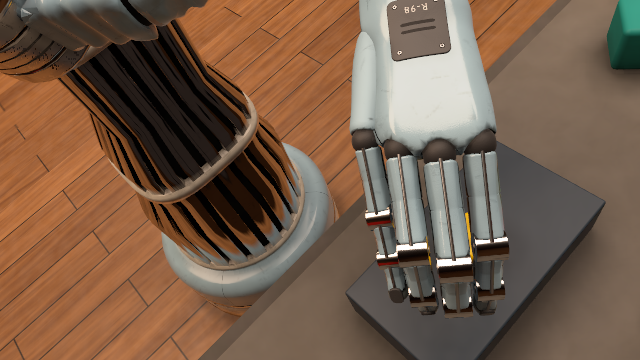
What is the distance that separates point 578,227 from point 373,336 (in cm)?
19.4

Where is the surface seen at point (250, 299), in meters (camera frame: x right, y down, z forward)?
(-0.171, 0.294, 1.176)

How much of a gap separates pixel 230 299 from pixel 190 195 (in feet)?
1.246

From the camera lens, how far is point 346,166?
1.527 metres

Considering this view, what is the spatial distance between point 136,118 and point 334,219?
2.114 ft

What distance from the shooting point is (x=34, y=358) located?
4.675 feet

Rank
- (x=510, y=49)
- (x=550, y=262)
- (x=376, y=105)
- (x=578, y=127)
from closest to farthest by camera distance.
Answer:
(x=376, y=105), (x=550, y=262), (x=578, y=127), (x=510, y=49)

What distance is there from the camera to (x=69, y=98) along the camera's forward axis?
204.4 centimetres

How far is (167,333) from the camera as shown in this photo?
1.368 metres

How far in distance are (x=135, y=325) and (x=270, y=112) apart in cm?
83.0

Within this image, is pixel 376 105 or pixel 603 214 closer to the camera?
pixel 376 105

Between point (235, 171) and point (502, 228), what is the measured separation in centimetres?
76.5

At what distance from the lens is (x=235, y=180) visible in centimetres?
96.1

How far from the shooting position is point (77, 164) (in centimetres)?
181.9

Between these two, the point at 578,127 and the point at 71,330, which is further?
the point at 71,330

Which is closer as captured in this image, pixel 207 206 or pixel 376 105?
pixel 376 105

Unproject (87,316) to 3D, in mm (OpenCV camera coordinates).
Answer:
(-711, 417, 1458)

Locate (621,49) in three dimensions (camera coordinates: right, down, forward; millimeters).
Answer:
(307, -133, 486)

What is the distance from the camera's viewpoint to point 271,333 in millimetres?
448

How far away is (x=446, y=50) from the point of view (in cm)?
27.2

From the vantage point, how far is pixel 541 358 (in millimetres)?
385

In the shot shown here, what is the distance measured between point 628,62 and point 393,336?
38.1cm

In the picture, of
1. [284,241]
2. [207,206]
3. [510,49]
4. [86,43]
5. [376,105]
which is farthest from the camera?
[284,241]
